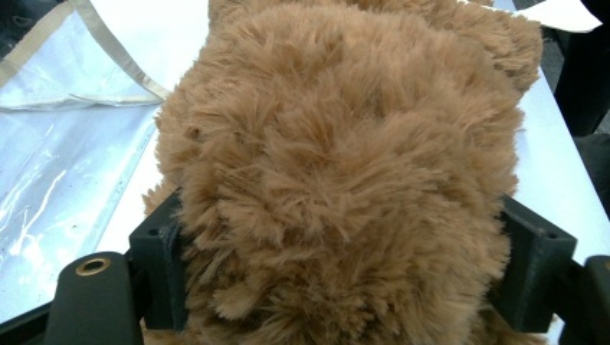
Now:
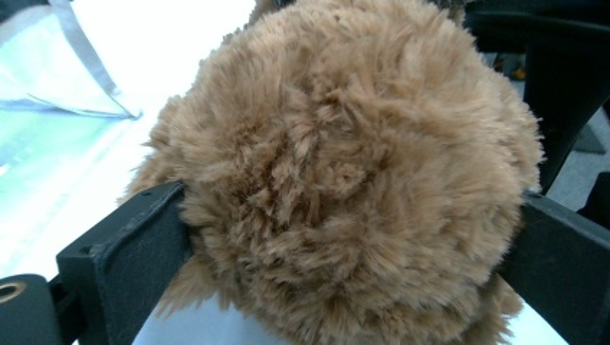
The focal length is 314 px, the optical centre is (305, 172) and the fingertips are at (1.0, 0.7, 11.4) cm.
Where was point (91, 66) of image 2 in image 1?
[120, 60]
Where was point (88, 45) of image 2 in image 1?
[113, 39]
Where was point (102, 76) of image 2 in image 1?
[132, 67]
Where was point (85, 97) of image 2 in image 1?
[119, 89]
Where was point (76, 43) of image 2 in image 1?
[103, 40]
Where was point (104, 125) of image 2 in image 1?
[140, 114]
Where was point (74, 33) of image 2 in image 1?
[99, 30]
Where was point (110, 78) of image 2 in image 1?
[138, 67]
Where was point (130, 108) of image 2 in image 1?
[160, 93]
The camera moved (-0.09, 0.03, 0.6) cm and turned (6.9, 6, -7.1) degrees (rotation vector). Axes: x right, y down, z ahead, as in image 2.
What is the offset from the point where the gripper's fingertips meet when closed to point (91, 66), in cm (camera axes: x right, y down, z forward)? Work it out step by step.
Same point in image 1: (120, 60)
Lens distortion: small
With the camera's turn undone = (120, 60) rotated by (-6.9, -6, 7.1) degrees = (95, 71)
Shift in y = 71 - 66 = 5 px, too small to triangulate
Estimated depth: about 21.2 cm
Right of the camera: about -14.6 cm
Down from the camera: about -7.3 cm
Offset = (right, down, depth) - fingertips = (-14.6, -7.3, 21.2) - (1.0, 0.7, 11.4) = (-15.6, -8.0, 9.8) cm
Would closing now pinch that exact spot? no
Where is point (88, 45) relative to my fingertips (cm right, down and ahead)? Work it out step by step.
Same point in image 1: (113, 39)
Lens distortion: small
With the camera's turn undone = (113, 39) rotated by (-6.9, -6, 7.1) degrees = (92, 49)
Shift in x = 92 - 88 = 4 px, too small to triangulate
Estimated depth: about 19.7 cm
Right of the camera: about -13.8 cm
Down from the camera: about -8.1 cm
Offset = (right, down, depth) - fingertips = (-13.8, -8.1, 19.7) - (1.0, 0.7, 11.4) = (-14.8, -8.8, 8.3) cm
Would closing now pinch that exact spot? no
